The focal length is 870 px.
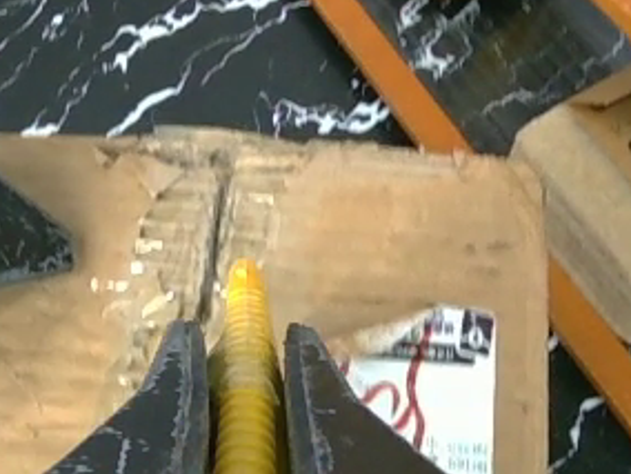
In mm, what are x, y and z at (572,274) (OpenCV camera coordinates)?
(116, 17, 404)

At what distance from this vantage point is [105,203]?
0.258 metres

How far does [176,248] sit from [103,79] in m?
0.295

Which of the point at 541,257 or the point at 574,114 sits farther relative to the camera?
the point at 574,114

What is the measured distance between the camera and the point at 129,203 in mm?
257

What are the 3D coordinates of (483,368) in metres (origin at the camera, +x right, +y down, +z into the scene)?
(0.043, 0.034, 0.230)

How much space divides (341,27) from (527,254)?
27.5 cm

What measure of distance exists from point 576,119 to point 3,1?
0.367 metres

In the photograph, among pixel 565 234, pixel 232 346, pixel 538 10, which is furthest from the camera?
pixel 538 10

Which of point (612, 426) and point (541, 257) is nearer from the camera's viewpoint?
point (541, 257)

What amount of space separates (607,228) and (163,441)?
30.7 cm

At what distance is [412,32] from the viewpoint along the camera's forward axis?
507 millimetres

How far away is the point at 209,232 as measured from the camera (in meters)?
0.251

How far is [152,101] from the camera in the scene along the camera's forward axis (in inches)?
19.85

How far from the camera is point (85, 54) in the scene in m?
0.523

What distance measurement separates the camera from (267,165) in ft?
0.848

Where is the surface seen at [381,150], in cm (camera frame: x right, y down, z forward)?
(1.9, -2.6, 26.0)

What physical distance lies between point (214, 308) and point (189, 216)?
30 mm

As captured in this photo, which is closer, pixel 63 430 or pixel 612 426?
pixel 63 430

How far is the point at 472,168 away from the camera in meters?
0.252

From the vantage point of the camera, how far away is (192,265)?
24.8 cm

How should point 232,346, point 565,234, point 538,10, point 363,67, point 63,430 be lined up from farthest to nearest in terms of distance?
point 538,10 → point 363,67 → point 565,234 → point 63,430 → point 232,346

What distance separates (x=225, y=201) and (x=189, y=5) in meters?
0.311
